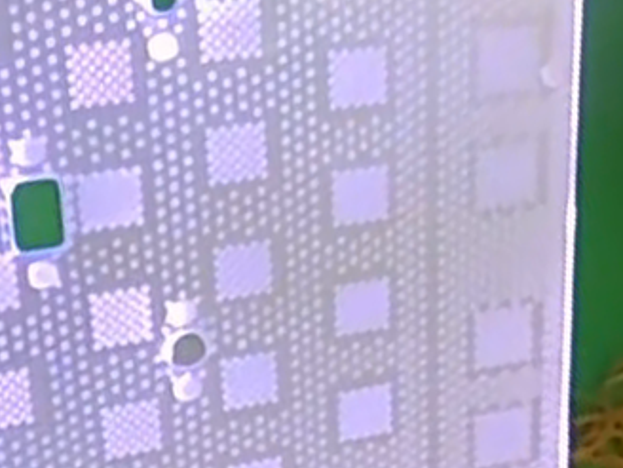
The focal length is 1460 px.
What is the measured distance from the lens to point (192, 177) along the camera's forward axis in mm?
215

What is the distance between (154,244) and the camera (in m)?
0.217

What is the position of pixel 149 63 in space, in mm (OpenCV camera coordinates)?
(-23, -24, 206)

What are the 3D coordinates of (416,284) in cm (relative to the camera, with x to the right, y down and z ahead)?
(1.7, 0.8, 23.2)

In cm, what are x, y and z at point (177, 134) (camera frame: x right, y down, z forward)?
(-1.9, -1.4, 21.2)

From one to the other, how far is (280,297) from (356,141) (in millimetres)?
27

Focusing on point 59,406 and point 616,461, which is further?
point 616,461

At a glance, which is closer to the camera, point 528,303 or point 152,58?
point 152,58

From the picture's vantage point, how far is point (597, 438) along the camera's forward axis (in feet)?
2.017

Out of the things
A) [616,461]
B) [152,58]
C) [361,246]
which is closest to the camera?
[152,58]

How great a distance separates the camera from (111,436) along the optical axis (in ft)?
0.745

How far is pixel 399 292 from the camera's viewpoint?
0.761ft

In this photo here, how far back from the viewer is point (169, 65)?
0.681 ft

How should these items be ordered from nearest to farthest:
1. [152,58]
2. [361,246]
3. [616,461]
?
[152,58], [361,246], [616,461]

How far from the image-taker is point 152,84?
20.8 cm

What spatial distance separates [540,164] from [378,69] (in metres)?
0.033

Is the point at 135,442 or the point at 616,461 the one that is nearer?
the point at 135,442

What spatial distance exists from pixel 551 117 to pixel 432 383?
48mm

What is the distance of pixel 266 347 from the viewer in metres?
0.229

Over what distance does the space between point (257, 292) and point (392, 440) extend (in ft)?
0.122

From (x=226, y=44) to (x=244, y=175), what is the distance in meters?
0.020

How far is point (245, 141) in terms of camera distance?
8.48 inches

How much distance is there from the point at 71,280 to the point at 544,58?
0.259 ft
